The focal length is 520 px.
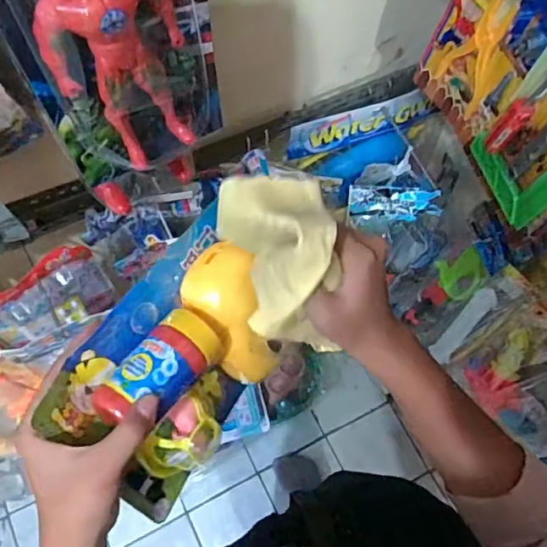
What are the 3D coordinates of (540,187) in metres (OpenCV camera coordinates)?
(0.271, -0.087, 0.529)

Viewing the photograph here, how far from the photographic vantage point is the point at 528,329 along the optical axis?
0.737 m

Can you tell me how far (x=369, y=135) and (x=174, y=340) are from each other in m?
0.617

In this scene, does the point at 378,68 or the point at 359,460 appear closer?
the point at 378,68

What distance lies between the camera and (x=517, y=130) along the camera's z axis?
53.5 cm

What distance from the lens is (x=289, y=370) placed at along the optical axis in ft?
4.237

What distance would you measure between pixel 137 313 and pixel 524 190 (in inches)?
16.66

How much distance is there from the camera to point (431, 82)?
2.110ft

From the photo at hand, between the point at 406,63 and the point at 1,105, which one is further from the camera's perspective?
the point at 406,63

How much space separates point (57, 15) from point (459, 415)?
38.2cm

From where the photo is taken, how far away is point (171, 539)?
1265 mm

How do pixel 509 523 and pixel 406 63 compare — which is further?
pixel 406 63

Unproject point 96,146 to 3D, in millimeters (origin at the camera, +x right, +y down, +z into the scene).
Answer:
(-155, -112, 458)

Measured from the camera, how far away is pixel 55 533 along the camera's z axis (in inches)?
12.27

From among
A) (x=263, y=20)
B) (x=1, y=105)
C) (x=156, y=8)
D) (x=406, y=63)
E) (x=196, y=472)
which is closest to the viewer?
(x=156, y=8)

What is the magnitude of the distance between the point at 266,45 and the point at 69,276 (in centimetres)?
40.3

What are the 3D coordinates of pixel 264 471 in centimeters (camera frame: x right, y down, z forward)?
(-2.3, 50.6, 133.3)

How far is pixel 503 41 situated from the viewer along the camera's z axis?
0.514 metres

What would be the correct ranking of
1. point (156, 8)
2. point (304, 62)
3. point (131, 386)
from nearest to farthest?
1. point (131, 386)
2. point (156, 8)
3. point (304, 62)

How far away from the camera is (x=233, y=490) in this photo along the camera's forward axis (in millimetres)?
1300

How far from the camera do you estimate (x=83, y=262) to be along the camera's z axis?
2.413ft

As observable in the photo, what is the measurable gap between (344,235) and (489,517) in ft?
0.809

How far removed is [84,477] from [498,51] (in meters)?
0.530
